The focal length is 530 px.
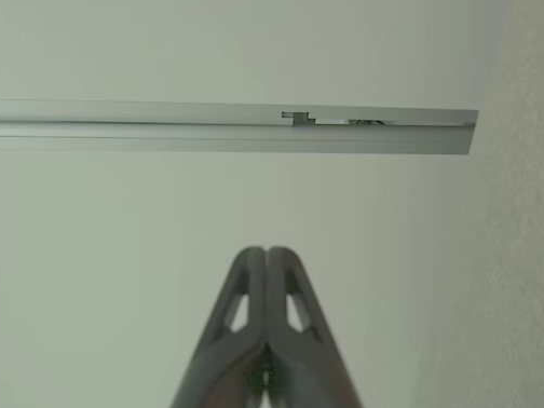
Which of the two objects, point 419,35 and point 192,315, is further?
point 192,315

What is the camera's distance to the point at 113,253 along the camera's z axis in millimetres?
806

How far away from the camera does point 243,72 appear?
26.08 inches

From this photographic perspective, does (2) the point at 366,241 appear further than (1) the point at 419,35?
Yes

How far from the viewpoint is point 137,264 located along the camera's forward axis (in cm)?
81.7

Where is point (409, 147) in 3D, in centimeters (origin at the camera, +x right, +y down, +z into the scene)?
(18.3, -7.6, 71.4)

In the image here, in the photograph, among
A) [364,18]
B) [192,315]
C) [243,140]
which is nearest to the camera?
[364,18]

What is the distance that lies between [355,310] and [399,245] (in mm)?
143

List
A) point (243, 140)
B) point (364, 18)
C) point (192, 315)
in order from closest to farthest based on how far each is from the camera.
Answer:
point (364, 18)
point (243, 140)
point (192, 315)

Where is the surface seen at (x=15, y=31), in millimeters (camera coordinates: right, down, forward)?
(-306, -205, 639)

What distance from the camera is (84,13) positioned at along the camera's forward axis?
2.056 feet

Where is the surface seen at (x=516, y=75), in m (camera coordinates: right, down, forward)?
(0.144, -0.076, 0.317)

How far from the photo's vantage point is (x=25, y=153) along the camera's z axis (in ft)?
2.362

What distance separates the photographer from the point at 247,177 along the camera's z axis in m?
0.737

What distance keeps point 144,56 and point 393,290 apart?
509mm

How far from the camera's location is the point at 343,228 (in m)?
0.779

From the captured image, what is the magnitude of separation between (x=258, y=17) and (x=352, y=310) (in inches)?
18.91

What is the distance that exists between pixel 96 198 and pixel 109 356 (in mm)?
331

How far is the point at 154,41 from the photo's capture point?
25.32 inches

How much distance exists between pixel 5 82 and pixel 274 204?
381 millimetres

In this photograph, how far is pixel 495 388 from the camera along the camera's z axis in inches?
12.12

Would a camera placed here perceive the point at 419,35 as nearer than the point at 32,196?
Yes

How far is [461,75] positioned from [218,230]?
0.390 meters
